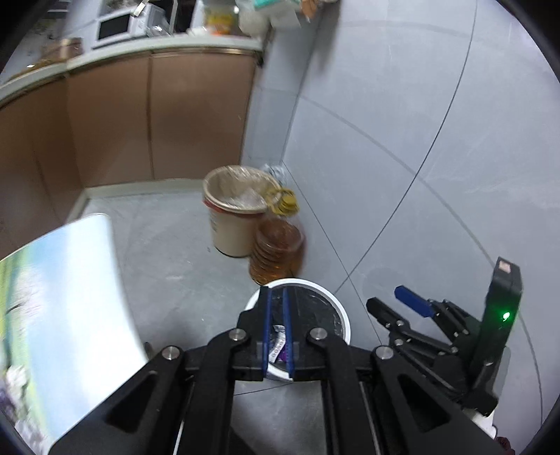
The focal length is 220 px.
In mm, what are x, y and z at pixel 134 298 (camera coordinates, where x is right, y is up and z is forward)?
(-507, -222, 620)

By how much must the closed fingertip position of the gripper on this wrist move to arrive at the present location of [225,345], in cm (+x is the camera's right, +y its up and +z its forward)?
(-1.9, -0.7, -5.7)

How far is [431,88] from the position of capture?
0.227 m

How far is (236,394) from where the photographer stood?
0.498 m

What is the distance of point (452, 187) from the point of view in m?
0.241

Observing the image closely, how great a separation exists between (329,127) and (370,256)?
0.370 meters

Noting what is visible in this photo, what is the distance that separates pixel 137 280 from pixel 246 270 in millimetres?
434

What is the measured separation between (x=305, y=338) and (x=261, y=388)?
2.003 feet

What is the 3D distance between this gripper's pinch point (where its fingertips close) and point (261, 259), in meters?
0.576

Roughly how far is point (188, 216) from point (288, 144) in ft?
1.833

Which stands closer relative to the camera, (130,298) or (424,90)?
(424,90)

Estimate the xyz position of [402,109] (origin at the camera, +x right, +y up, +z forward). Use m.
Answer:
(0.236, 0.238, 0.302)

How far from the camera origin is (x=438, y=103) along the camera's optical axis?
227 mm

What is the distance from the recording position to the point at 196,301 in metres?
0.683

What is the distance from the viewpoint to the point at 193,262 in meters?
0.792

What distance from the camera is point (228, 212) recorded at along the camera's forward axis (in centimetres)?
65.8

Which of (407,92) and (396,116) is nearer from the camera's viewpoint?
(407,92)

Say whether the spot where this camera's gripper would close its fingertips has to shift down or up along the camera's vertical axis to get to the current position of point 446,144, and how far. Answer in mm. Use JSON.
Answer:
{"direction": "up", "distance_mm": 178}

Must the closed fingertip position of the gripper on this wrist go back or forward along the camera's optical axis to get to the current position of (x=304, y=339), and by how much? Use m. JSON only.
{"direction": "back", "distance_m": 0.049}

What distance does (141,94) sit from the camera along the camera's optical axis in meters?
0.621

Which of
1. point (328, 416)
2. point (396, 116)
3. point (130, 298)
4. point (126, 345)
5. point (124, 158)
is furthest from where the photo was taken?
point (124, 158)

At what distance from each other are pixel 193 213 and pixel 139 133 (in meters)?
0.476

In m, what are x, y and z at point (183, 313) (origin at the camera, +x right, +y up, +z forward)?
(-0.312, -0.258, 0.643)

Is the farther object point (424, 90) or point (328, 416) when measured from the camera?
point (424, 90)

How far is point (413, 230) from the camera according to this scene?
1.070 feet

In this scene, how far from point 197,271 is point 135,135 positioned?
2.235 feet

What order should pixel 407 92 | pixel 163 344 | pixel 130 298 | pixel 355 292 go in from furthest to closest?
pixel 130 298
pixel 163 344
pixel 355 292
pixel 407 92
